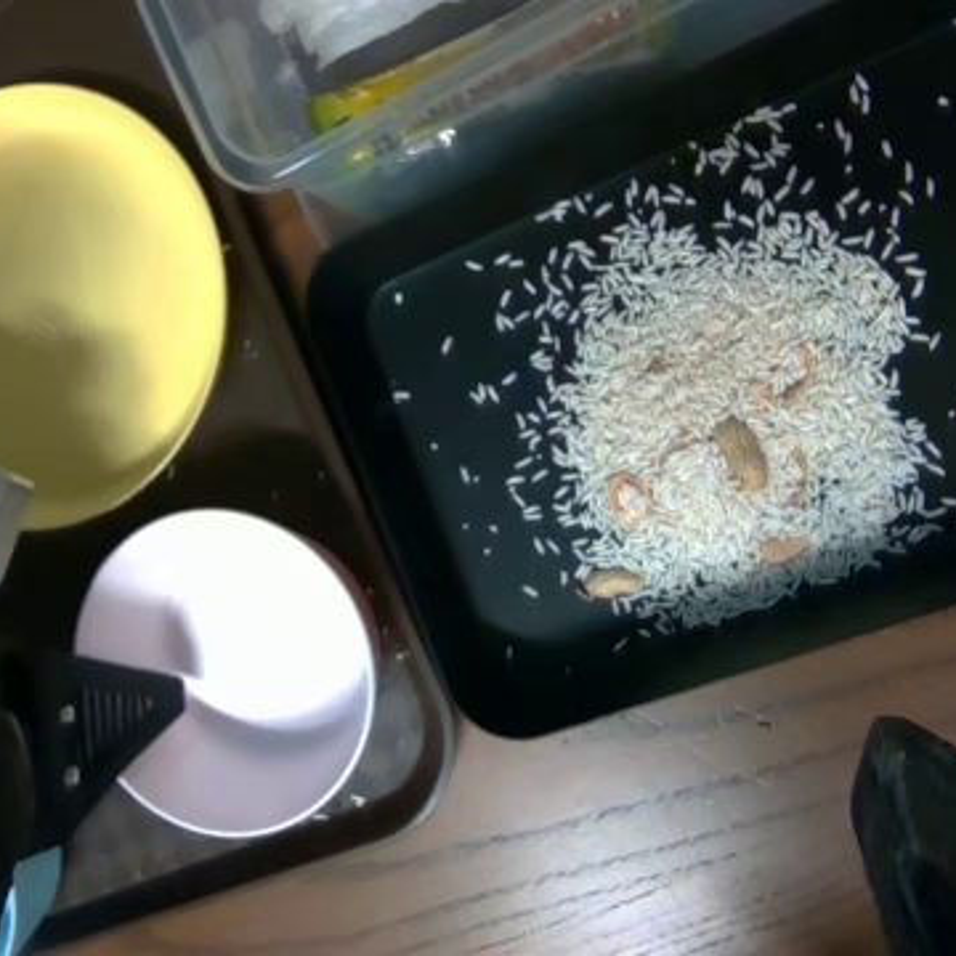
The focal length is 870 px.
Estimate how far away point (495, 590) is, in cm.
33.5
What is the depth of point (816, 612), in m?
0.30
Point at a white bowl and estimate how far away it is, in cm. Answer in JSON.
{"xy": [221, 606], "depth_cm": 35.5}
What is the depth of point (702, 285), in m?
0.31
